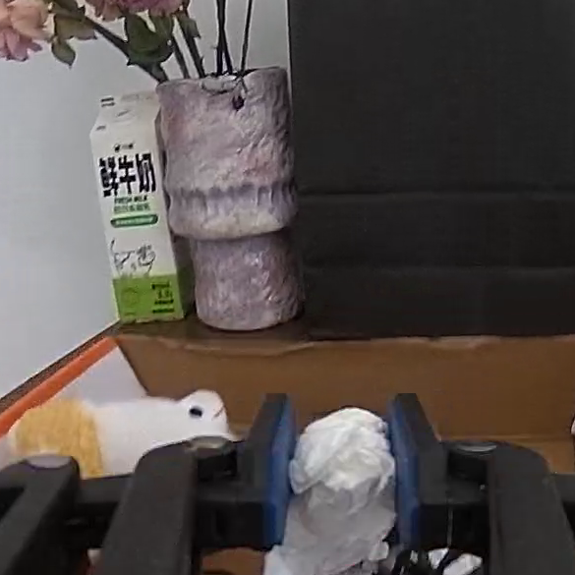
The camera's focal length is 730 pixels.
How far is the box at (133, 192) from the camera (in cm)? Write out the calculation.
Physical size ~ 23.4 cm
Opposite edges: (117, 96), (156, 320)
Size in pixels = sqrt((156 - 117)**2 + (320 - 96)**2) = 227 px
Depth = focal length * physical size / size in pixels = 730 * 23.4 / 227 = 75.3 cm
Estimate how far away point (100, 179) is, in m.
0.711
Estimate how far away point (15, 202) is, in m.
0.884
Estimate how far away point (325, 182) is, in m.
0.631
